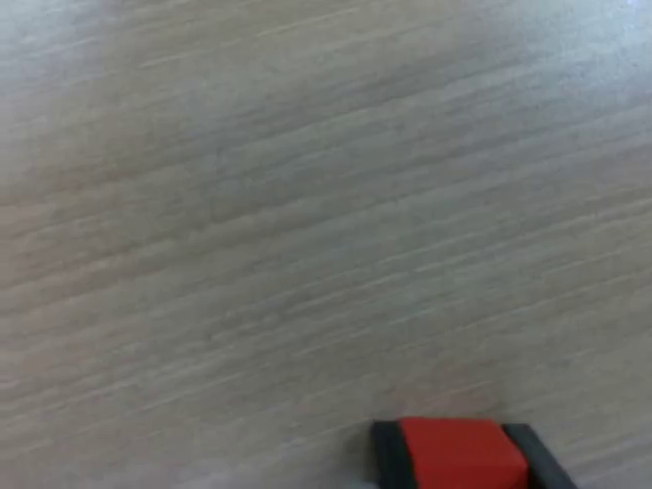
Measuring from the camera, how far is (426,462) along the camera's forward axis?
5.36 inches

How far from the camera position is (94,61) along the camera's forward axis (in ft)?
0.489

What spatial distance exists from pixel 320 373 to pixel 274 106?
6.8 centimetres

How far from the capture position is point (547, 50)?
0.518ft

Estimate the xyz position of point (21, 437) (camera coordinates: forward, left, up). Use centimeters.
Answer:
(15.5, 7.5, -4.7)

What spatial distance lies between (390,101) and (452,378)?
7.3cm

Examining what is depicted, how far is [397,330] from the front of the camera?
16.1 centimetres

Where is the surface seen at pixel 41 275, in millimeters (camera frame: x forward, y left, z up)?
(152, 69, -7)

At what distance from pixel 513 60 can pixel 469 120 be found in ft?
0.061

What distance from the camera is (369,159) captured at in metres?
0.156

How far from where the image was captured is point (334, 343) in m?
0.159

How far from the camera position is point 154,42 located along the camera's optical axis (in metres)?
0.150

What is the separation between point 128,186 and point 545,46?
10.9cm

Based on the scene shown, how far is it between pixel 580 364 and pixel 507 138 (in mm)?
62

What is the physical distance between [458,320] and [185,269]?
7.1cm

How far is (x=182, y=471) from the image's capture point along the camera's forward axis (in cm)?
15.9

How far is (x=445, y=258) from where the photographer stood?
0.525ft

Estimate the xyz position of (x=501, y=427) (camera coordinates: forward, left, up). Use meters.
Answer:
(0.156, -0.044, -0.045)
